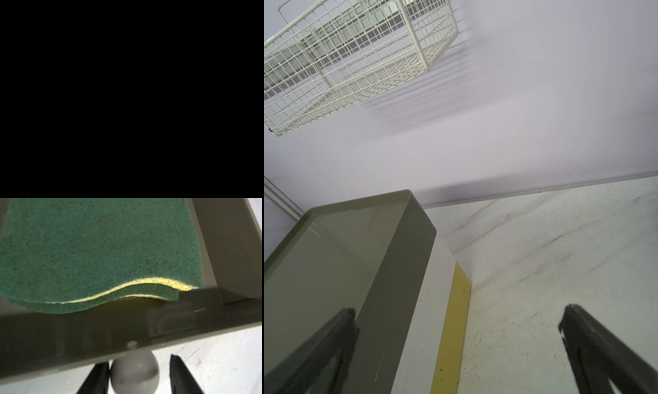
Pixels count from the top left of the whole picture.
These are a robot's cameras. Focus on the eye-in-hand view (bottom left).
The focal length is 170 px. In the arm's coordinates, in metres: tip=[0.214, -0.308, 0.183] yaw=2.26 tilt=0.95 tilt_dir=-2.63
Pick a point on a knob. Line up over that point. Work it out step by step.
Knob: pixel (135, 378)
Spot straight below the gripper: (141, 364)
Gap right in the picture ≈ -0.006 m
Gap up in the picture ≈ -0.006 m
Picture right, in the arm's axes = (cos(yaw), sin(yaw)) = (cos(2.26), sin(2.26)) = (-0.636, 0.772)
Picture up, in the arm's axes = (-sin(yaw), cos(yaw)) = (-0.772, -0.636)
Move = gap right × picture right + gap up × picture up = -0.006 × (-0.636, 0.772) + (-0.006) × (-0.772, -0.636) = (0.008, -0.001) m
Target = tip + move = (0.214, -0.308) + (0.008, -0.001) = (0.222, -0.309) m
Distance to move = √(0.008² + (-0.001)²) = 0.008 m
Lined up already (within 0.02 m)? 0.008 < 0.02, so yes
